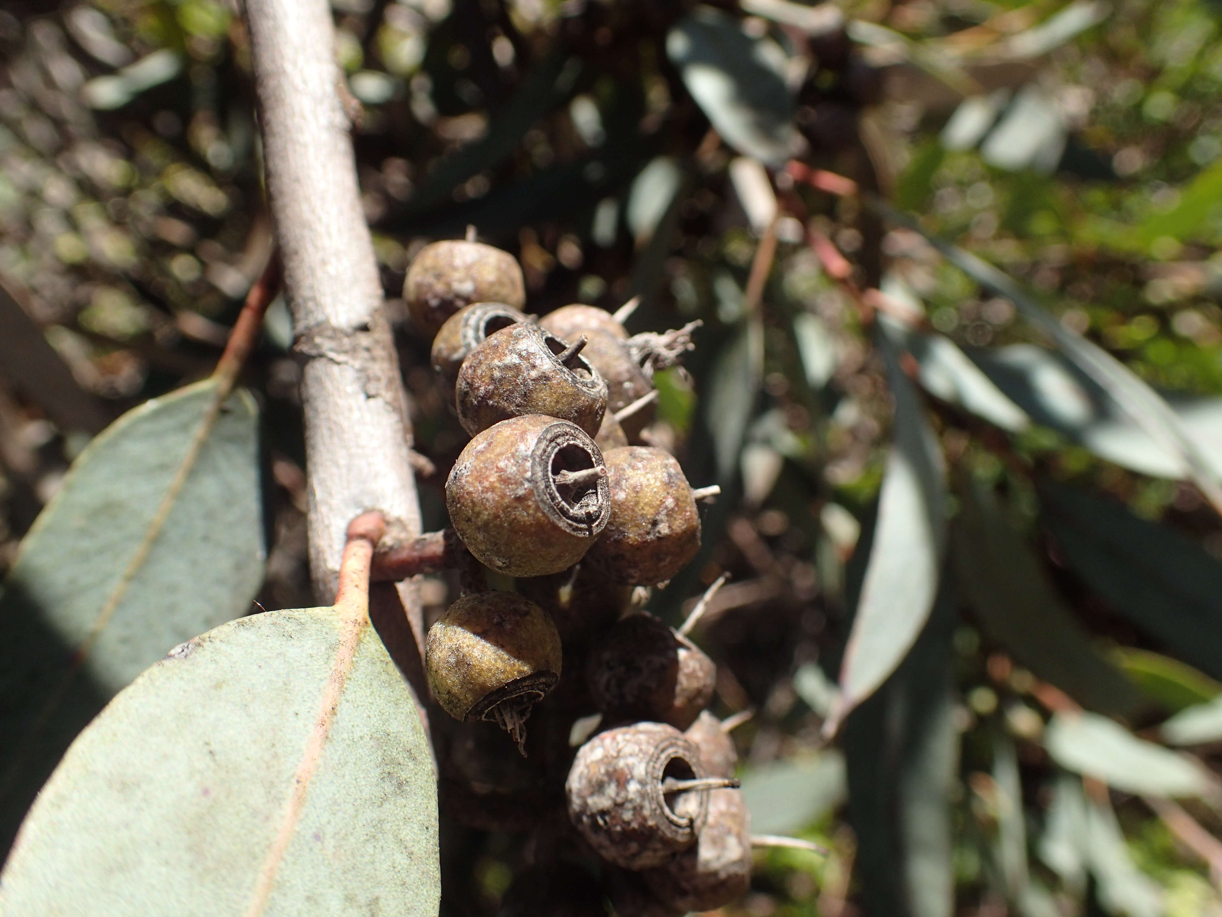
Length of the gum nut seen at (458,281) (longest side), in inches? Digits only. 0.4
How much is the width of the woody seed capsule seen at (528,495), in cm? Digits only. 1.1
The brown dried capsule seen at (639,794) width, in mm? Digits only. 10
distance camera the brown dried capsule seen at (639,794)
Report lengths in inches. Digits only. 3.0
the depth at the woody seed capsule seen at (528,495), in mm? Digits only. 72
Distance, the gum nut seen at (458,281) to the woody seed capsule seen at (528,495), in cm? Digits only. 2.8
